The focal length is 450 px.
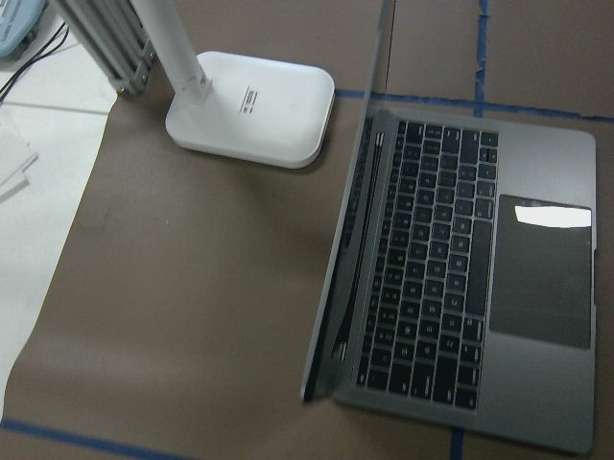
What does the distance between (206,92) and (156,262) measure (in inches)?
7.52

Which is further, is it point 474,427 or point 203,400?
point 203,400

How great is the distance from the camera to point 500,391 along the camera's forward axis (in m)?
0.378

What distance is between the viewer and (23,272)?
18.10 inches

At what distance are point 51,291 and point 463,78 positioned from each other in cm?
48.5

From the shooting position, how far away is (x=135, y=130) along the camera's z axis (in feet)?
1.633

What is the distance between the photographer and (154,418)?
15.61 inches

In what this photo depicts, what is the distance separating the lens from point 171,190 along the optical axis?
0.470 meters

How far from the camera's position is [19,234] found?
0.476 metres

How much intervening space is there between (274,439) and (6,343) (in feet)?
0.916

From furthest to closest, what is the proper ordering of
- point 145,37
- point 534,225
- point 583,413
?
point 145,37, point 534,225, point 583,413

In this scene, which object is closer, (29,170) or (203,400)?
(203,400)

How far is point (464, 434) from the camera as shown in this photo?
1.226ft

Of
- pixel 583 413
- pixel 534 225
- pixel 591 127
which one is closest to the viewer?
pixel 583 413

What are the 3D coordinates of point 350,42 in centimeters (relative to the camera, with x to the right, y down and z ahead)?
(5.0, -22.0, 51.5)

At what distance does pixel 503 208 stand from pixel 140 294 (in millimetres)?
362

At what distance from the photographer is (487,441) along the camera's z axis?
0.371 meters

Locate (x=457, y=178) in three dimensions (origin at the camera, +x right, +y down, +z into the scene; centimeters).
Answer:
(14.9, -5.4, 44.6)

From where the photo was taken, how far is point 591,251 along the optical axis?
41.3 centimetres

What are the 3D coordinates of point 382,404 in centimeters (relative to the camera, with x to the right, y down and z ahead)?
(6.4, 14.7, 38.0)

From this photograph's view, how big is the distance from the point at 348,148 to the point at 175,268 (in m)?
0.217

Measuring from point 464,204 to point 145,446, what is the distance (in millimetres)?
367
